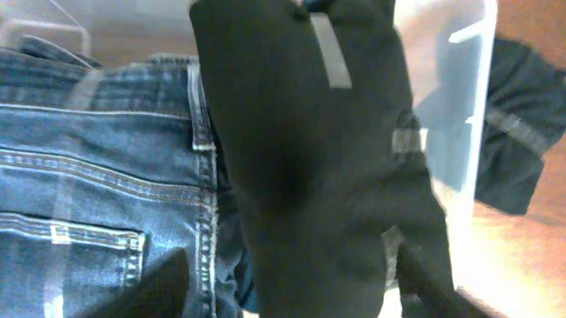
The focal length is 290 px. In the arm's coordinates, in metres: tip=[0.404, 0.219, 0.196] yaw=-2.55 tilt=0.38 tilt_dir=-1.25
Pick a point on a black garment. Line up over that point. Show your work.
Black garment: at (327, 188)
Spot straight below the gripper: (269, 217)
Gap right in the picture ≈ 0.030 m
Gap up in the picture ≈ 0.015 m
Picture right, in the arm's axes = (cos(yaw), sin(yaw)) = (cos(-2.55), sin(-2.55)) = (-0.830, -0.558)
Picture up, in the arm's axes = (-sin(yaw), cos(yaw)) = (0.558, -0.830)
Move = gap right × picture right + gap up × picture up = 0.030 × (-0.830, -0.558) + 0.015 × (0.558, -0.830) = (-0.017, -0.029) m
New position = tip + move = (0.404, 0.219) + (-0.017, -0.029) = (0.387, 0.190) m
Length of the move = √((-0.017)² + (-0.029)²) = 0.034 m
Already lined up (within 0.02 m)? 0.034 ≥ 0.02, so no
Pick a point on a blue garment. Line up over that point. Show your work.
Blue garment: at (115, 195)
Spot straight below the gripper: (269, 217)
Gap right in the picture ≈ -0.093 m
Gap up in the picture ≈ 0.006 m
Picture right, in the arm's axes = (cos(yaw), sin(yaw)) = (cos(-2.55), sin(-2.55)) = (-0.830, -0.558)
Picture up, in the arm's axes = (-sin(yaw), cos(yaw)) = (0.558, -0.830)
Move = gap right × picture right + gap up × picture up = -0.093 × (-0.830, -0.558) + 0.006 × (0.558, -0.830) = (0.081, 0.047) m
New position = tip + move = (0.404, 0.219) + (0.081, 0.047) = (0.485, 0.266) m
Length of the move = √(0.081² + 0.047²) = 0.094 m
Already lined up (within 0.02 m)? 0.094 ≥ 0.02, so no
